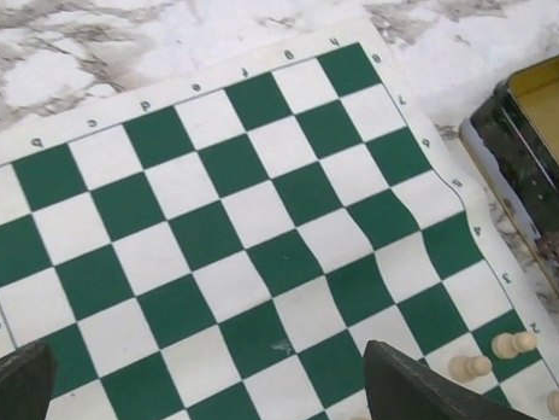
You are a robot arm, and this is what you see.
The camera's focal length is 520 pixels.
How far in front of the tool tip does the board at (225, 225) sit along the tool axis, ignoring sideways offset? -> 16 cm in the pointing direction.
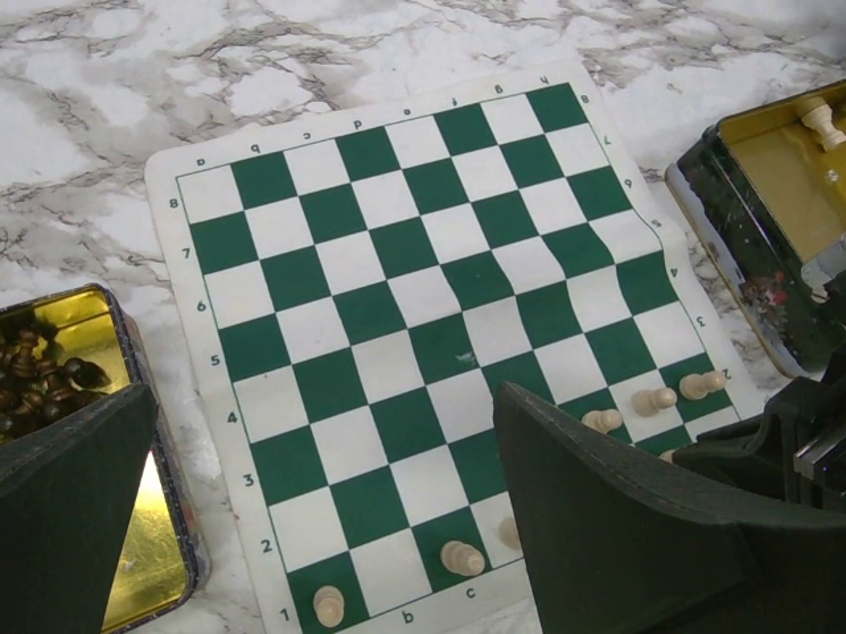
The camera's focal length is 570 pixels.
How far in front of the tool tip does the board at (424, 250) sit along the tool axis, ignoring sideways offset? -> 20 cm in the pointing direction.
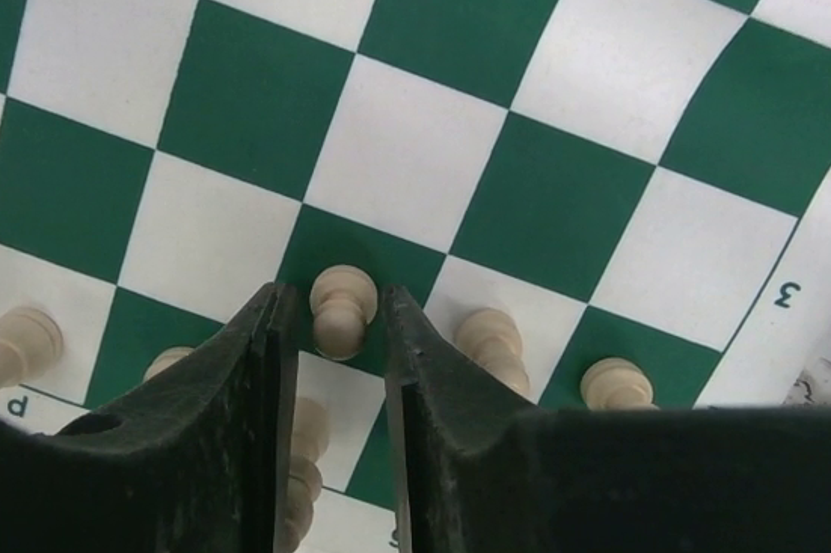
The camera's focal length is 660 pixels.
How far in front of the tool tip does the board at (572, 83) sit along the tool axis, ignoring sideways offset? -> 3 cm in the pointing direction.
